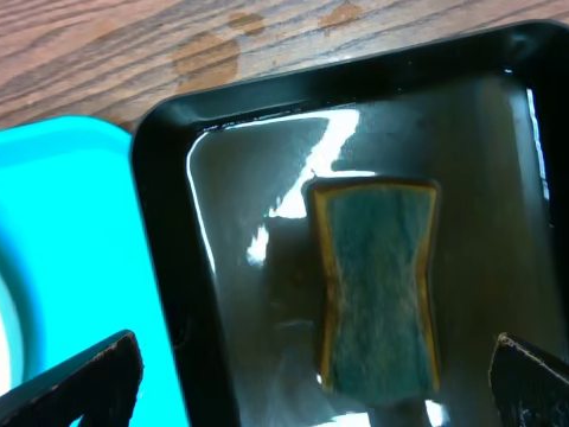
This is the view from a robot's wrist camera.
1. What's nearer the camera in this picture, the sponge located at (375, 285) or the point at (70, 126)?
The sponge located at (375, 285).
2. What's the distance between the point at (249, 221) and the sponge located at (375, 285)?
Approx. 7.1 cm.
3. Okay, the point at (90, 69) versus the point at (525, 388): which one's closer to the camera?
The point at (525, 388).
